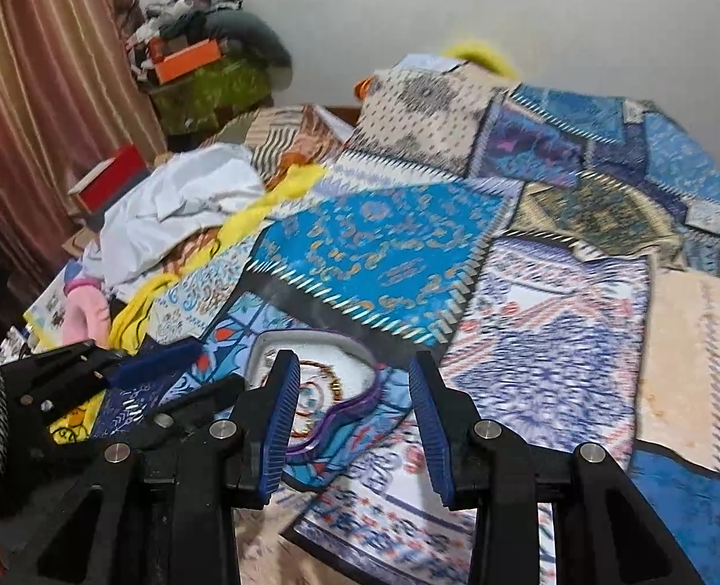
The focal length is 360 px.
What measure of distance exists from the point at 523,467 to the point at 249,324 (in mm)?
284

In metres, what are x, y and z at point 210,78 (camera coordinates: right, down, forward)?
(-0.629, -0.899, 1.224)

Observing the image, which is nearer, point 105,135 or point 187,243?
point 187,243

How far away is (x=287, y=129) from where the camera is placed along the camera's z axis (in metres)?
0.977

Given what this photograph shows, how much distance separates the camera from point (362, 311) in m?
0.318

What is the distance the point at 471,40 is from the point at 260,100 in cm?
104.8

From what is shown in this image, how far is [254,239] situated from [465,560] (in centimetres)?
35.0

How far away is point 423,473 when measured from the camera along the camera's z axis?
0.187 metres

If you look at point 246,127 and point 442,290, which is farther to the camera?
point 246,127

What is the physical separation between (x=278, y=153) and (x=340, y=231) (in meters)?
0.667

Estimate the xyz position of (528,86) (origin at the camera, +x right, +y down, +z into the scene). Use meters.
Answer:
(0.384, -0.454, 0.641)

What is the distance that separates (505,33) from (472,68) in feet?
2.141

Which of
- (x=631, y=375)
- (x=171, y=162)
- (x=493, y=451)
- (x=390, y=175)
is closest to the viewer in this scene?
(x=493, y=451)

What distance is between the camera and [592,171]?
0.417 m

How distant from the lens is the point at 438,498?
0.570 feet

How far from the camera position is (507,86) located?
1.987 ft

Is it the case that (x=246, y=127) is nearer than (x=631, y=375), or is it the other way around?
(x=631, y=375)

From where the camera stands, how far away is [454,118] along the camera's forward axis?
1.784ft

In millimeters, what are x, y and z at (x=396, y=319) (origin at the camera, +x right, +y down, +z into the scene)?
(31, 23, 304)

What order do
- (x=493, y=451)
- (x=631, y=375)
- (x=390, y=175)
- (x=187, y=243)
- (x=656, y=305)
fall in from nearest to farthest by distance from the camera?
(x=493, y=451) → (x=631, y=375) → (x=656, y=305) → (x=390, y=175) → (x=187, y=243)

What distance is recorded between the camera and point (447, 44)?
114.0 cm

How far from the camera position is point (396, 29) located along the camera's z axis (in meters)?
1.166

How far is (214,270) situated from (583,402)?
1.208ft
